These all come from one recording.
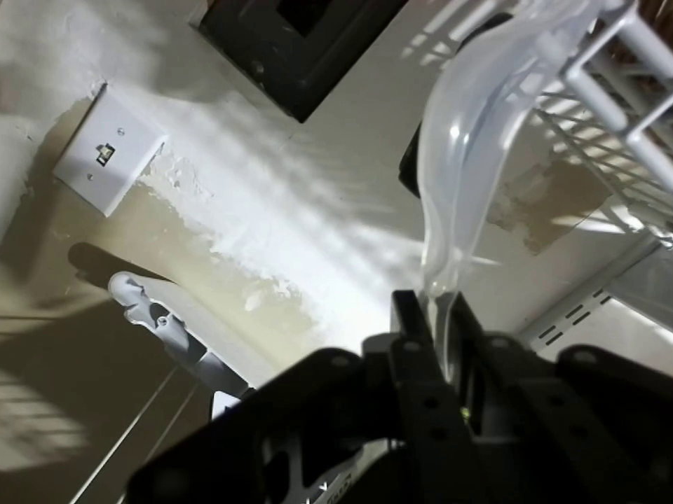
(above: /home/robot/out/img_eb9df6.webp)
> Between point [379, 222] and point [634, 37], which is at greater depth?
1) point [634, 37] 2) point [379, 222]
2
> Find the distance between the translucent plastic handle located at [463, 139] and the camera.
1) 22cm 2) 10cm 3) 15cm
3
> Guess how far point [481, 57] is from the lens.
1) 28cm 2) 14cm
2
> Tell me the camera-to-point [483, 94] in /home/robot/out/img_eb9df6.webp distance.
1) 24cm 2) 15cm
2
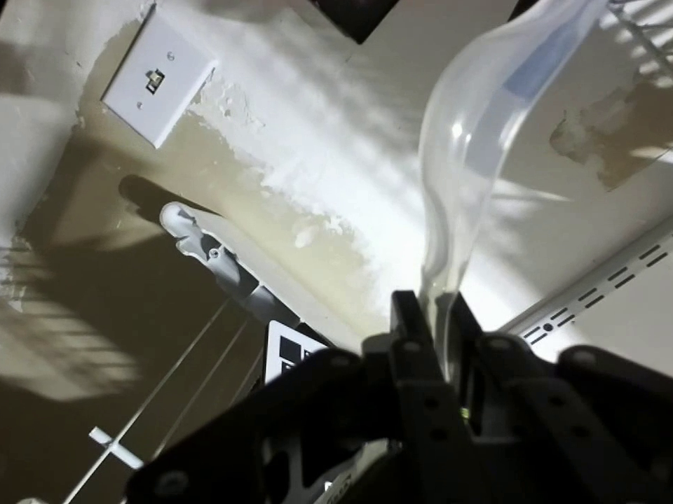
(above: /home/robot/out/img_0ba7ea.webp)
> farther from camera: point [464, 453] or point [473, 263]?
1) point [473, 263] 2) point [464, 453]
1
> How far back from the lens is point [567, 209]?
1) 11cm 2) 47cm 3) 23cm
2
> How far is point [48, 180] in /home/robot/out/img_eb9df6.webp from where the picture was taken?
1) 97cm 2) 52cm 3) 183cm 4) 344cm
2
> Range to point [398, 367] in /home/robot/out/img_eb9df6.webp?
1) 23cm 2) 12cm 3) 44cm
2
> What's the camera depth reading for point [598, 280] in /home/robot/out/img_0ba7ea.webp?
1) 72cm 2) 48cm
2
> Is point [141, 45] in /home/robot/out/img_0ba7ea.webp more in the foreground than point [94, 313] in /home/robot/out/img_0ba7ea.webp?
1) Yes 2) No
1
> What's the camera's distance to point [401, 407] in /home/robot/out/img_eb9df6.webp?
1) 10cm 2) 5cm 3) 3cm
1
